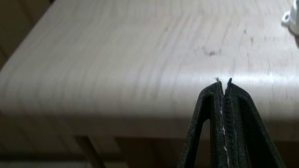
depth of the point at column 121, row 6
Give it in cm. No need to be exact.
around 42 cm

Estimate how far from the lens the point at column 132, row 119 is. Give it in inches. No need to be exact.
around 12 in

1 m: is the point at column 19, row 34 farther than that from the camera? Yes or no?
no

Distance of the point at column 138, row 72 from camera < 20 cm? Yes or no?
no

